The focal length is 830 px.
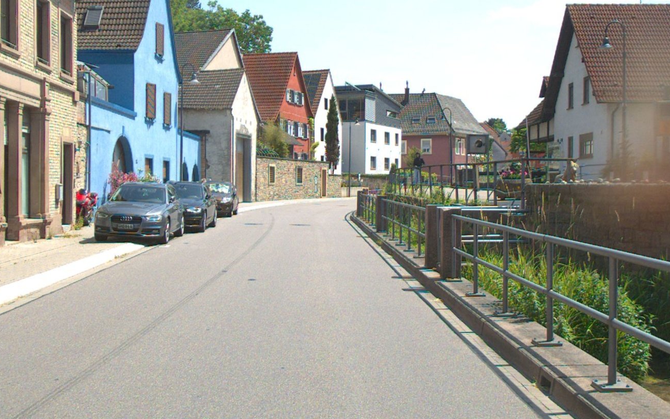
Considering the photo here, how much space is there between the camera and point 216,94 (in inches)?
1999

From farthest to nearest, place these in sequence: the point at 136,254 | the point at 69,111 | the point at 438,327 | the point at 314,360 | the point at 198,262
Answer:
1. the point at 69,111
2. the point at 136,254
3. the point at 198,262
4. the point at 438,327
5. the point at 314,360

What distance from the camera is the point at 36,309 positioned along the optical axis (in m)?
10.3

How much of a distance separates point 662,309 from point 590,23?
33.6 metres

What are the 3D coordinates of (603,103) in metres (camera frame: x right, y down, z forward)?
(12.56, -4.72, 39.32)

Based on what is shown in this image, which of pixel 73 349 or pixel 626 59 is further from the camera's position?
pixel 626 59

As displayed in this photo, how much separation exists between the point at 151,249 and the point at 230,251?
6.21 ft

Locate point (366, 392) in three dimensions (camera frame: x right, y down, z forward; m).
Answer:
(0.25, 1.39, 6.68)

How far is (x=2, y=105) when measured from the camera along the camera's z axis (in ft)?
59.6

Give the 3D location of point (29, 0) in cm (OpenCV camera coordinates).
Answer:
(-743, -482, 1979)

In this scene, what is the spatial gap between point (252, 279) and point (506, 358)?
6517 mm

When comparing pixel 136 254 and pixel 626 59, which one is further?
pixel 626 59

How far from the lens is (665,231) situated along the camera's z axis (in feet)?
37.4

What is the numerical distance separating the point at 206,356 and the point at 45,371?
1.52 metres

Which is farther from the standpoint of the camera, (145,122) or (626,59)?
(626,59)

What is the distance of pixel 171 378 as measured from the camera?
22.6 ft

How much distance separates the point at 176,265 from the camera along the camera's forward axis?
16.0m

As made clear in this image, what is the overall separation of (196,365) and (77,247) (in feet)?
41.9

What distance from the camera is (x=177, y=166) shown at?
42.4m

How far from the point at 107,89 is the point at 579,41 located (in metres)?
23.3

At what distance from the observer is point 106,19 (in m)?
34.8

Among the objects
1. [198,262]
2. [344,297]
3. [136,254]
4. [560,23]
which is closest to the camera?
[344,297]

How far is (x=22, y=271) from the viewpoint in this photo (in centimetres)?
1397
